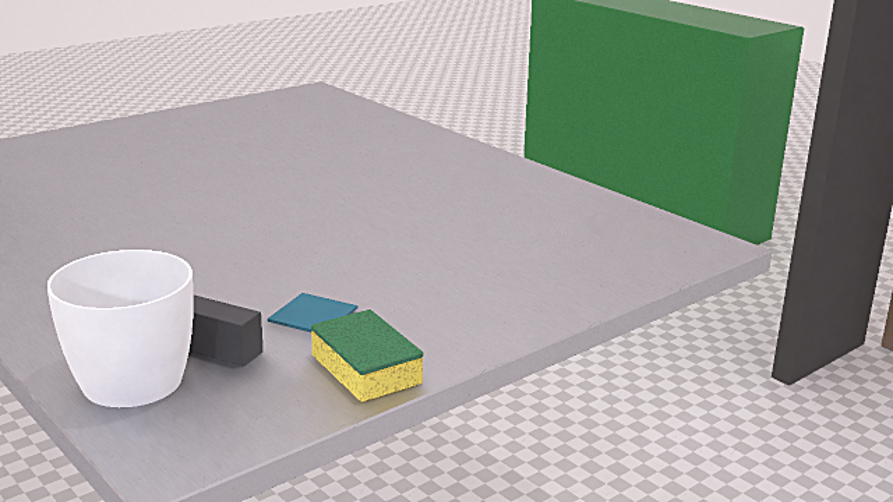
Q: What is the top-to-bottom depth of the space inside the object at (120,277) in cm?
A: 10.3cm.
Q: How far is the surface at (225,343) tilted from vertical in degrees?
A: 0°.
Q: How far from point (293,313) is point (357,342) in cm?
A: 14.8cm.
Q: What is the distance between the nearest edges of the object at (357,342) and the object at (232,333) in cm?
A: 5.0cm.
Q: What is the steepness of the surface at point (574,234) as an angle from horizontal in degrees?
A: 0°.
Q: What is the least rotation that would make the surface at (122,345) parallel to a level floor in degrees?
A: 84°.
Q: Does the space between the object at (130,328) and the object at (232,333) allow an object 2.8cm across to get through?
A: No.
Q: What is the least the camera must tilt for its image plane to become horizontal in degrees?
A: 66°.
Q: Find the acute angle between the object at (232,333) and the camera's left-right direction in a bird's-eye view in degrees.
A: 26°.
